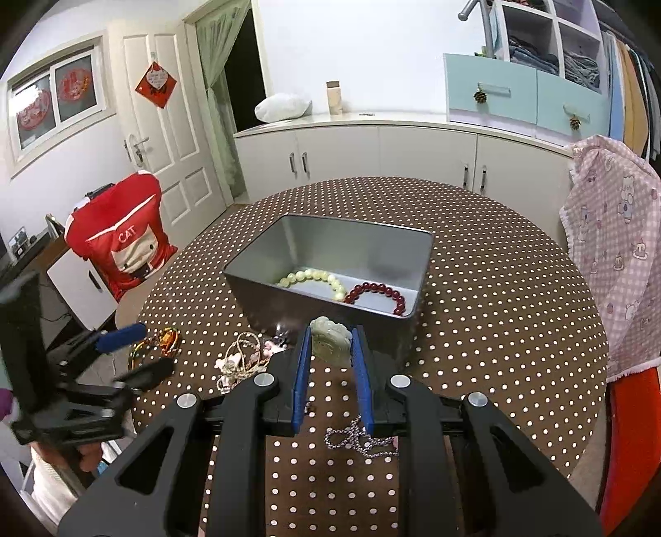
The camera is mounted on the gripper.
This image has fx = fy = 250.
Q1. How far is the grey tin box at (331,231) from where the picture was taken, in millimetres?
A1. 228 millimetres.

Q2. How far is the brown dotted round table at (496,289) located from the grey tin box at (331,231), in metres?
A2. approx 0.173 metres

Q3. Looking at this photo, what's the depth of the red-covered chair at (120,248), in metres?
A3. Approximately 0.703 metres.

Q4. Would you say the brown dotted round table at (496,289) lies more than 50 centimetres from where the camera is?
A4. no

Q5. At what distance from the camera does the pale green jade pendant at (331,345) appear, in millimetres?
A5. Roughly 117 millimetres.

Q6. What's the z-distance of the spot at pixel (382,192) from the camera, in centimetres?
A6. That's 41.3 centimetres.

